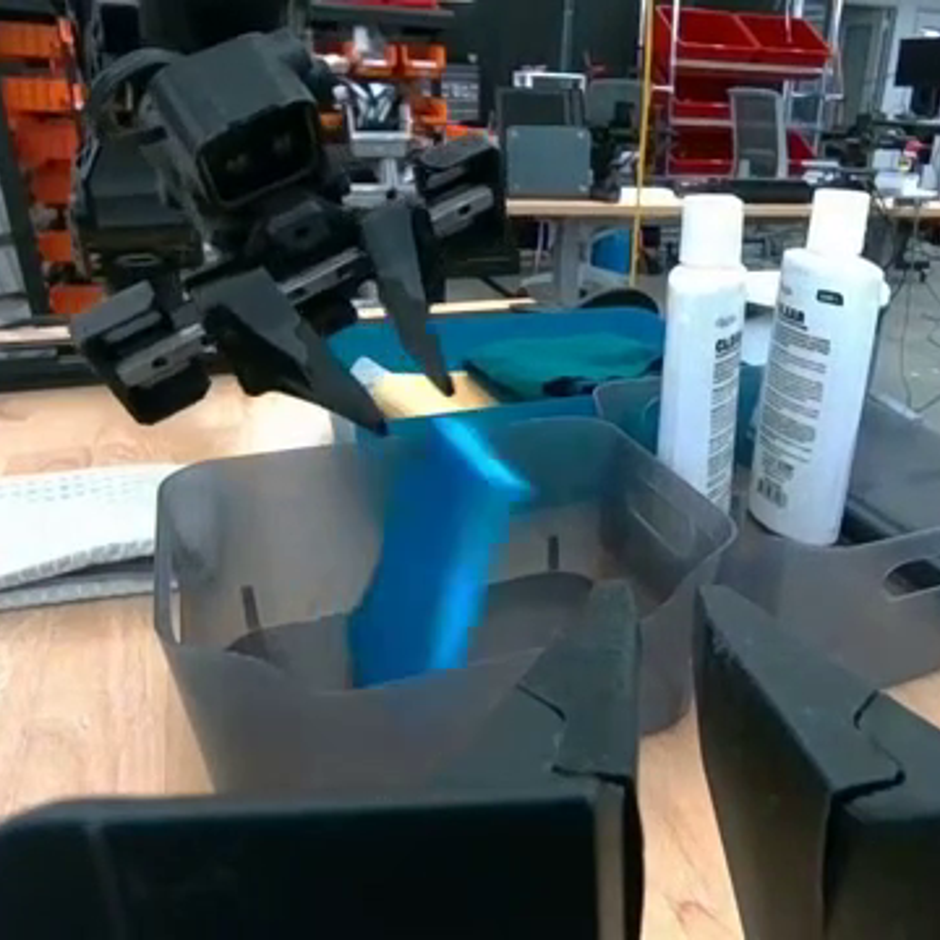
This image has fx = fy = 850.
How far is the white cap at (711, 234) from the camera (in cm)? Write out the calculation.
Actual span ≈ 3.0 cm
Edges: (711, 194), (711, 265)
Span in pixels = 265 - 194 = 71 px
Depth = focal length × actual span / span in pixels = 850 × 3.0 / 71 = 35.9 cm
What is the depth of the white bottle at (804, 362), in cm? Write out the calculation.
Actual span ≈ 5.0 cm
Edges: (769, 357), (867, 373)
Span in pixels = √((867 - 769)² + (373 - 357)²) = 99 px
Depth = focal length × actual span / span in pixels = 850 × 5.0 / 99 = 42.9 cm
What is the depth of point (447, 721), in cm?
27.4
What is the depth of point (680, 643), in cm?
31.0
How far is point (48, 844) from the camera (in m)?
0.035
